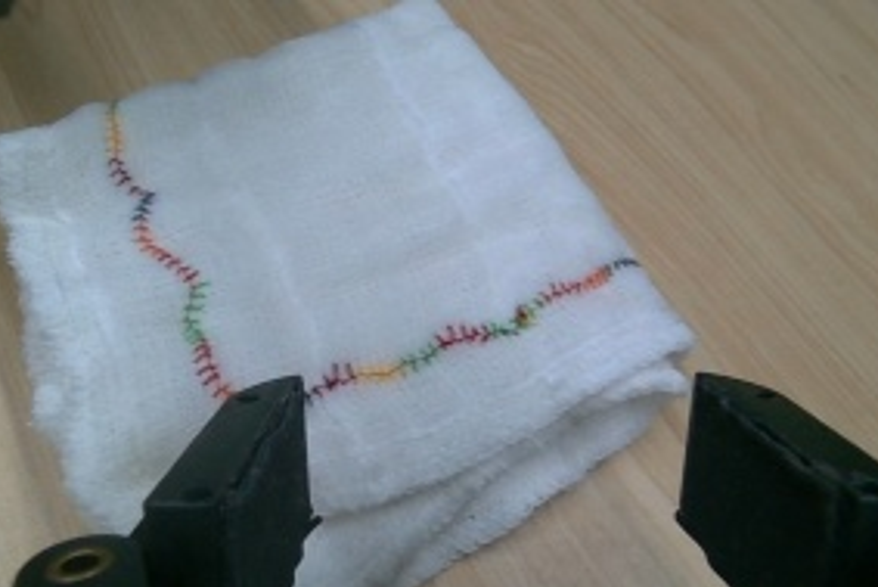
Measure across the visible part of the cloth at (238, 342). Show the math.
Actual size ≈ 14.0 cm
Endpoints: (60, 458), (552, 139)
Size in pixels = √((552 - 60)² + (458 - 139)²) = 586 px
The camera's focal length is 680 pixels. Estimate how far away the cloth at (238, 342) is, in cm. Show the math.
Depth = focal length · actual size / size in pixels = 680 · 14.0 / 586 = 16.2 cm
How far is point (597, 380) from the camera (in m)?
0.16
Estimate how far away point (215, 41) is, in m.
0.22
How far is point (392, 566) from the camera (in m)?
0.14
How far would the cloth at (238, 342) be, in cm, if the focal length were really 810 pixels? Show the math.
Depth = focal length · actual size / size in pixels = 810 · 14.0 / 586 = 19.4 cm
